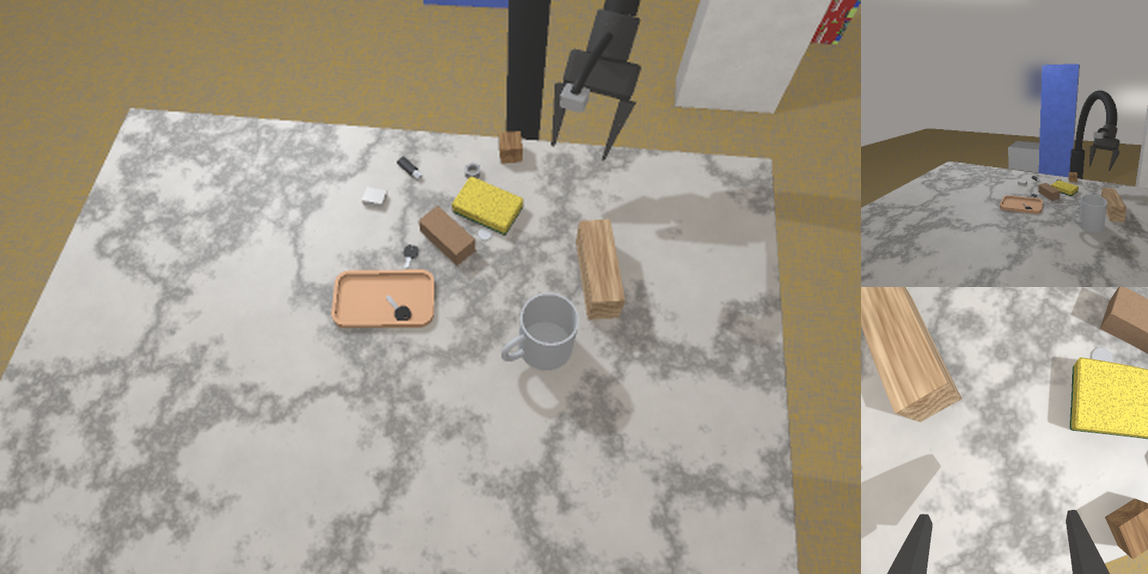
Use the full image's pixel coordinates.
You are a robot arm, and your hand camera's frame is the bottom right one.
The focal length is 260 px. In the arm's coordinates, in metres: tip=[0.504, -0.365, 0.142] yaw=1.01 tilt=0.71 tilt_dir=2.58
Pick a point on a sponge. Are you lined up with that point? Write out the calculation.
Sponge: pixel (1121, 400)
Where the gripper would land if lowered vertically: (1003, 490)
Offset right in the image ≈ 0.109 m
Offset up in the image ≈ 0.078 m
Image right, in the arm's axes = (cos(yaw), sin(yaw)) = (cos(1.01), sin(1.01)) = (0.532, 0.847)
Image up, in the arm's axes = (-sin(yaw), cos(yaw)) = (-0.847, 0.532)
Move = offset right · image right + offset up · image up = 0.109 · (0.532, 0.847) + 0.078 · (-0.847, 0.532) = (-0.008, 0.134) m
New position = tip + move = (0.504, -0.365) + (-0.008, 0.134) = (0.496, -0.231) m
Length of the move = √((-0.008)² + 0.134²) = 0.134 m
Lined up (within 0.02 m)? 0.134 ≥ 0.02, so no
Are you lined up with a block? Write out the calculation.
Block: pixel (903, 349)
Where the gripper would land if lowered vertically: (1003, 490)
Offset right in the image ≈ -0.073 m
Offset up in the image ≈ 0.120 m
Image right, in the arm's axes = (cos(yaw), sin(yaw)) = (cos(1.01), sin(1.01)) = (0.532, 0.847)
Image up, in the arm's axes = (-sin(yaw), cos(yaw)) = (-0.847, 0.532)
Move = offset right · image right + offset up · image up = -0.073 · (0.532, 0.847) + 0.120 · (-0.847, 0.532) = (-0.140, 0.002) m
New position = tip + move = (0.504, -0.365) + (-0.140, 0.002) = (0.364, -0.363) m
Length of the move = √((-0.140)² + 0.002²) = 0.140 m
Lined up (within 0.02 m)? 0.140 ≥ 0.02, so no
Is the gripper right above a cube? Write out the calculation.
Cube: pixel (1135, 527)
Where the gripper would land if lowered vertically: (1003, 490)
Offset right in the image ≈ 0.116 m
Offset up in the image ≈ -0.035 m
Image right, in the arm's axes = (cos(yaw), sin(yaw)) = (cos(1.01), sin(1.01)) = (0.532, 0.847)
Image up, in the arm's axes = (-sin(yaw), cos(yaw)) = (-0.847, 0.532)
Move = offset right · image right + offset up · image up = 0.116 · (0.532, 0.847) + (-0.035) · (-0.847, 0.532) = (0.091, 0.080) m
New position = tip + move = (0.504, -0.365) + (0.091, 0.080) = (0.595, -0.285) m
Length of the move = √(0.091² + 0.080²) = 0.121 m
Lined up (within 0.02 m)? 0.121 ≥ 0.02, so no
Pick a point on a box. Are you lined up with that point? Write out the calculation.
Box: pixel (1147, 326)
Where the gripper would land if lowered vertically: (1003, 490)
Offset right in the image ≈ 0.144 m
Offset up in the image ≈ 0.152 m
Image right, in the arm's axes = (cos(yaw), sin(yaw)) = (cos(1.01), sin(1.01)) = (0.532, 0.847)
Image up, in the arm's axes = (-sin(yaw), cos(yaw)) = (-0.847, 0.532)
Move = offset right · image right + offset up · image up = 0.144 · (0.532, 0.847) + 0.152 · (-0.847, 0.532) = (-0.052, 0.203) m
New position = tip + move = (0.504, -0.365) + (-0.052, 0.203) = (0.452, -0.162) m
Length of the move = √((-0.052)² + 0.203²) = 0.210 m
Lined up (within 0.02 m)? 0.210 ≥ 0.02, so no
